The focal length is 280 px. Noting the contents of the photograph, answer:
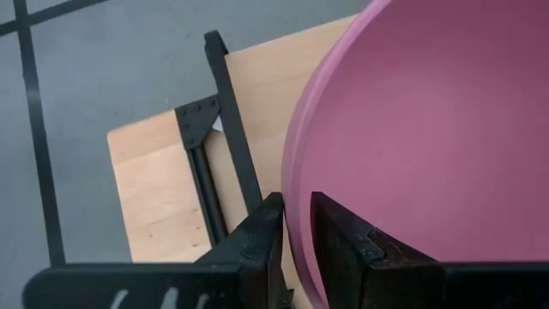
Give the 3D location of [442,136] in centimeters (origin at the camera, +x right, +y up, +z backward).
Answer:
(8.7, 1.1, -14.5)

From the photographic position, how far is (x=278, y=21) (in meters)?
1.278

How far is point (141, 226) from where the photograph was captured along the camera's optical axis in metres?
0.364

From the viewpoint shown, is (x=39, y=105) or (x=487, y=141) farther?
(x=39, y=105)

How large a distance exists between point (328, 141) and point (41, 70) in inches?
69.42

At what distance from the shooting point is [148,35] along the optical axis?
1330 millimetres

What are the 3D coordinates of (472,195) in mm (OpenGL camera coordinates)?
(105, -21, -148)

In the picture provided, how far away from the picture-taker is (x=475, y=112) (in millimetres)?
143

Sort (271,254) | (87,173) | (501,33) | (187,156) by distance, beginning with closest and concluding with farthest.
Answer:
(271,254), (501,33), (187,156), (87,173)

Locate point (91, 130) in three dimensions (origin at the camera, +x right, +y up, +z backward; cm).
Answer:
(-86.9, 12.6, -129.0)

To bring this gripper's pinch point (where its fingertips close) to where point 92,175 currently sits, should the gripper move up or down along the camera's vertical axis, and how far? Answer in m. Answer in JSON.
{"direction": "down", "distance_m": 0.065}

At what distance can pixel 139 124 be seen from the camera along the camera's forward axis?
1.277ft

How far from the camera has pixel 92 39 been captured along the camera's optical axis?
1358 mm

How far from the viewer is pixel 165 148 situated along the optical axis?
1.239 ft

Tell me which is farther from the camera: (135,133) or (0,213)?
(0,213)

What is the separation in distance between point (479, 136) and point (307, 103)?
0.357 feet

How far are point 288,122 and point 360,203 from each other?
9.7 cm

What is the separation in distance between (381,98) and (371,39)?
28 mm

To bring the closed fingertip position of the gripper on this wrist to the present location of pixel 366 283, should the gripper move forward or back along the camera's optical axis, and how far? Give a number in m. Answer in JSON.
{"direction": "back", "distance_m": 0.049}

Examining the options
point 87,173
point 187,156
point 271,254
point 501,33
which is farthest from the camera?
point 87,173

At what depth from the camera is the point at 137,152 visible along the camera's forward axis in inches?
15.03

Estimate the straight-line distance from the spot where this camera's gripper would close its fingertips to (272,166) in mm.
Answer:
102

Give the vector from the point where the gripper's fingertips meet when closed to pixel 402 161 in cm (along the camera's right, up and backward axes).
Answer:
(5.5, 1.7, -3.4)

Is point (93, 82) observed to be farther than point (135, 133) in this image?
Yes

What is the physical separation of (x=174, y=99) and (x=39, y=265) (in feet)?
3.124

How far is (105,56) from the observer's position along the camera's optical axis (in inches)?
52.69

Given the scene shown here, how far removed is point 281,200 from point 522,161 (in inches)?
5.36
